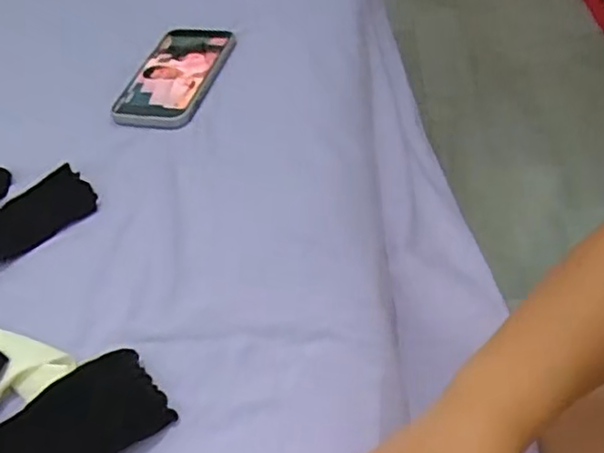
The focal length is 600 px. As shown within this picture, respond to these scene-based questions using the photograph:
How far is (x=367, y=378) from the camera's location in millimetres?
392

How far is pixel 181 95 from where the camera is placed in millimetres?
603

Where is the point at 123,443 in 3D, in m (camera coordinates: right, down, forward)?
(-0.107, 0.130, 0.354)

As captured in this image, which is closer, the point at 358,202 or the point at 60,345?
the point at 60,345

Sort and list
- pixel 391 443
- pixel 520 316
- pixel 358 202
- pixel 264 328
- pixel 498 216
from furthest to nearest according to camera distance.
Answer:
pixel 498 216 > pixel 358 202 > pixel 264 328 > pixel 520 316 > pixel 391 443

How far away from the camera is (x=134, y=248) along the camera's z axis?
1.512 ft

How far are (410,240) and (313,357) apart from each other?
0.601ft

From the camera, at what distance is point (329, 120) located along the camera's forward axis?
560 mm

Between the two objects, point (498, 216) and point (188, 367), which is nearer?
point (188, 367)

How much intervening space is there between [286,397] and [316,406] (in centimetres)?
1.9

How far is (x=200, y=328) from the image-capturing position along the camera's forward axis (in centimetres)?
40.9

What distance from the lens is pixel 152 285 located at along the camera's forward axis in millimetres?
434

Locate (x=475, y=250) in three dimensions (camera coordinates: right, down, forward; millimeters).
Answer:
(160, 22, 547)

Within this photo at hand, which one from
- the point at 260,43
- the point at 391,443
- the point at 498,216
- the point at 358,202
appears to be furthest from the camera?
the point at 498,216

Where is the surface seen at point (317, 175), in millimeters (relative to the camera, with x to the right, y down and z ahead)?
(13, -43, 521)

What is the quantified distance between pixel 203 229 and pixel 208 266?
3.3cm

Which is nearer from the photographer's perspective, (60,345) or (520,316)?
(520,316)

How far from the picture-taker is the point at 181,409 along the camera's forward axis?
1.211ft

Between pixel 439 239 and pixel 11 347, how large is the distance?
356 mm

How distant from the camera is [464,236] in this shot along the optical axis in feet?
1.835

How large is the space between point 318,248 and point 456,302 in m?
0.133

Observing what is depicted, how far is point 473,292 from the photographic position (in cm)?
51.0

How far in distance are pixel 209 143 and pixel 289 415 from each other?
25.2 cm
